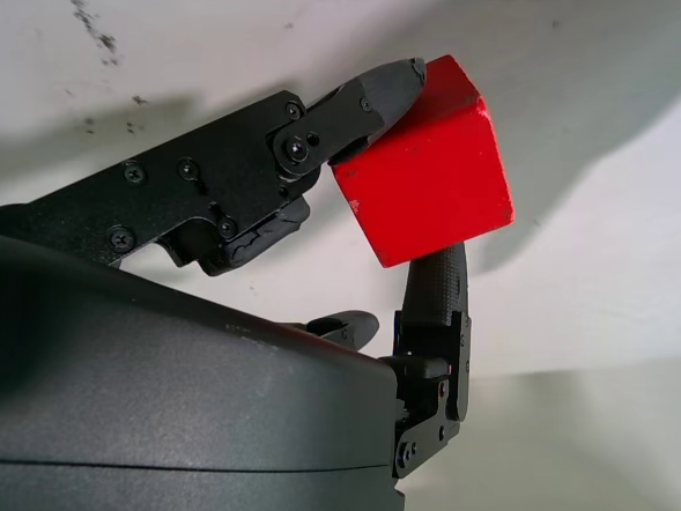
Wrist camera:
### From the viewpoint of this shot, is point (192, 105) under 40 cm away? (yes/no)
yes

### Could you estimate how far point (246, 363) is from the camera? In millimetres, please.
~67 mm

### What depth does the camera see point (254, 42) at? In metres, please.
~0.204 m

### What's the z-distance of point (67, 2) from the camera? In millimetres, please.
~185 mm

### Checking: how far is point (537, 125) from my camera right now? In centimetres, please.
~25.3 cm

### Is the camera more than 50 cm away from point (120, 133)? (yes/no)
no

